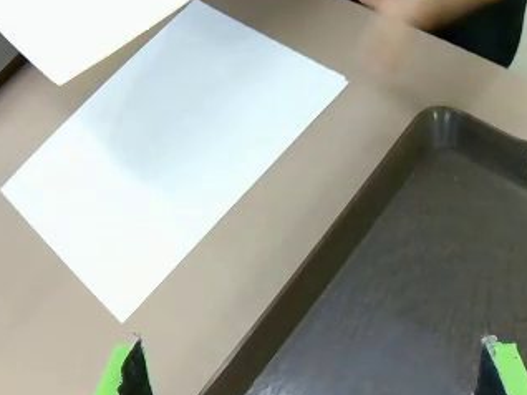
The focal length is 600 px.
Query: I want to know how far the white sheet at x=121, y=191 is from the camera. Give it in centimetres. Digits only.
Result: 53.0
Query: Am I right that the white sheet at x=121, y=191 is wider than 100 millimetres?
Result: Yes
